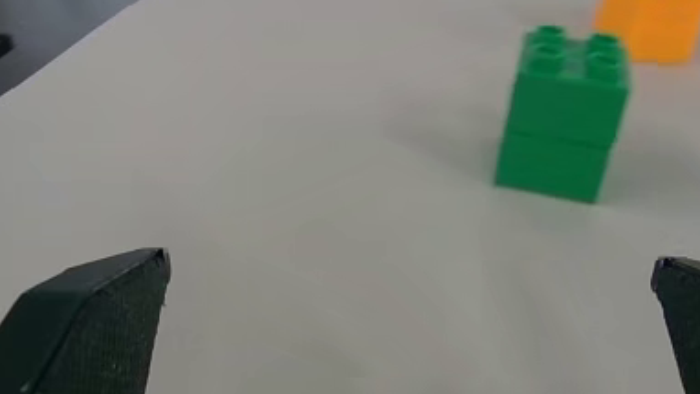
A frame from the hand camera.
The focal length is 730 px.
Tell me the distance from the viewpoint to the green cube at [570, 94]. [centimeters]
Roughly 20.2 cm.
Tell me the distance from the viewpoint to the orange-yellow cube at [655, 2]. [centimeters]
Roughly 28.5 cm.
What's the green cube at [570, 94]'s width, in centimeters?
Looks like 3.0 cm.
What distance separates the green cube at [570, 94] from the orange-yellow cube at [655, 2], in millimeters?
Straight line: 113 mm.
